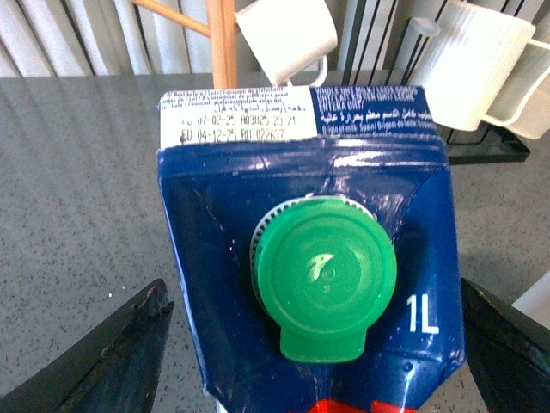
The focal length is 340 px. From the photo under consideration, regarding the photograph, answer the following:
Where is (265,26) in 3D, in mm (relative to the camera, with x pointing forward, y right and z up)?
(271, -8, 147)

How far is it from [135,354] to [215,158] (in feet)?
0.16

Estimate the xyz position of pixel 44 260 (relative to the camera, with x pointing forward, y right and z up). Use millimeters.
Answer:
(283, -192, -40)

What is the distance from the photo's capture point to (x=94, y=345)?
0.07 m

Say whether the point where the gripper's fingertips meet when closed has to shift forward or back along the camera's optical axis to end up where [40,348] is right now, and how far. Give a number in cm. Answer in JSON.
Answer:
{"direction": "forward", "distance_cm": 13.0}

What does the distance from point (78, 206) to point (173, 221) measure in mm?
311

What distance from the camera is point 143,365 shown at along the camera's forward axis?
0.275ft

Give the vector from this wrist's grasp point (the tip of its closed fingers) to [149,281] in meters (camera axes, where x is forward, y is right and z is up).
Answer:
(0.171, -0.109, -0.034)

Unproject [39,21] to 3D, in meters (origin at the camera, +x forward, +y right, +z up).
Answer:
(0.459, -0.318, 0.256)

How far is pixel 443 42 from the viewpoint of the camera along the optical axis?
0.31 m

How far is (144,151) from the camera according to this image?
1.307ft

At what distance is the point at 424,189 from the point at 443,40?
0.31 metres

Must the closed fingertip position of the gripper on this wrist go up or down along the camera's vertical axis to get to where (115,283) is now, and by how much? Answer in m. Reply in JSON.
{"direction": "down", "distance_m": 0.035}

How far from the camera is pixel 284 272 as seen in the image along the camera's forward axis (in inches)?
2.56

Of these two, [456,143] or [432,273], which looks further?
[456,143]

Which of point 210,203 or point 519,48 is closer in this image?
point 210,203

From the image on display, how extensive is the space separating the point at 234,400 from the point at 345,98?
7.2 cm

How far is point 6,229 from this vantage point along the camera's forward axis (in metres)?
0.30

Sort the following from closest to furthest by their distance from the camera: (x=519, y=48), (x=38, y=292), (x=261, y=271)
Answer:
(x=261, y=271) < (x=38, y=292) < (x=519, y=48)

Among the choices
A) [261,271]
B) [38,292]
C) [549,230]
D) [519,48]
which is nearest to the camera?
[261,271]

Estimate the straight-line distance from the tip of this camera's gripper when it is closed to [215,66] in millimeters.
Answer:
254

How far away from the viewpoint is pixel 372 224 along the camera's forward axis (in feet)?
0.21

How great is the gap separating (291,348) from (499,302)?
53 mm

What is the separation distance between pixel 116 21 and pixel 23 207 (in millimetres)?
306

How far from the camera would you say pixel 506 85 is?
336 millimetres

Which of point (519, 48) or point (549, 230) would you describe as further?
point (549, 230)

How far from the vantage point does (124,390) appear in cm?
7.6
